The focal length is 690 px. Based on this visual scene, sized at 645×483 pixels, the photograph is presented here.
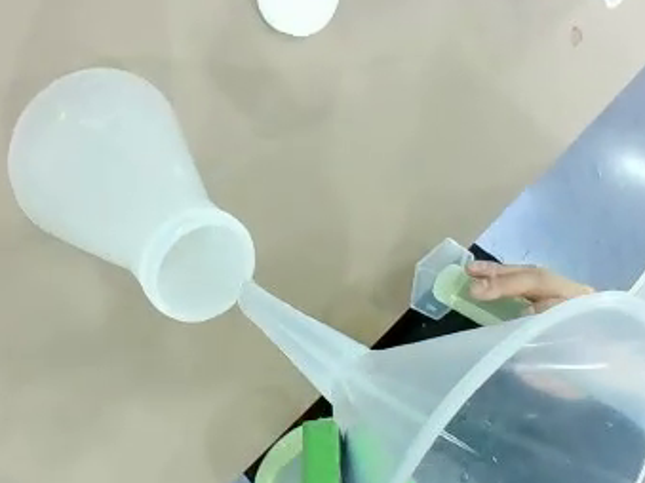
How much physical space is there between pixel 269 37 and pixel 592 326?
0.330 meters

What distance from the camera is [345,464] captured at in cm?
13.0

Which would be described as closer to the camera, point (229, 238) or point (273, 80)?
point (229, 238)

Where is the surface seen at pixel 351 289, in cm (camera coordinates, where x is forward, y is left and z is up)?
(56.0, -2.3, -3.9)

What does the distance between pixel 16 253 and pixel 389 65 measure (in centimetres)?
28.6

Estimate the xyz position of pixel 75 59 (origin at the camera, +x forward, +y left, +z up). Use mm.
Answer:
(365, 139, 104)

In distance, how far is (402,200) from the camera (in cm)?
55.1

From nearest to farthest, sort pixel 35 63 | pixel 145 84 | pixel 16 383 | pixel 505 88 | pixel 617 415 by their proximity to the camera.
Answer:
pixel 617 415, pixel 35 63, pixel 145 84, pixel 16 383, pixel 505 88

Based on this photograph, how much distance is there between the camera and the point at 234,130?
442 mm

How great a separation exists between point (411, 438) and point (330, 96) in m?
0.384

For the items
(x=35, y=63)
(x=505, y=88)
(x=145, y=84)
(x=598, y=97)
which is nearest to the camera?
(x=35, y=63)

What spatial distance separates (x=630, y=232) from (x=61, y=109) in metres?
2.514

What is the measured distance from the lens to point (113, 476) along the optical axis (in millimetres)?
500

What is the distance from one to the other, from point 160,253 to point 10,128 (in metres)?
0.165

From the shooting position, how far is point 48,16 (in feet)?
1.132

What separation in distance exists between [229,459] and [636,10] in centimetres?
58.5

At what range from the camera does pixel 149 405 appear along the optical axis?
1.622ft

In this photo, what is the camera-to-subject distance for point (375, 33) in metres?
0.471

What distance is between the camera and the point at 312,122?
1.550ft

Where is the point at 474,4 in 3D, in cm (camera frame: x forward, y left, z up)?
(50.9, -11.8, 18.6)

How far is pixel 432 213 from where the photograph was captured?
1.899ft

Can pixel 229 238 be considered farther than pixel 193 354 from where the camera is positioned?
No

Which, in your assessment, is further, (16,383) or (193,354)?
(193,354)
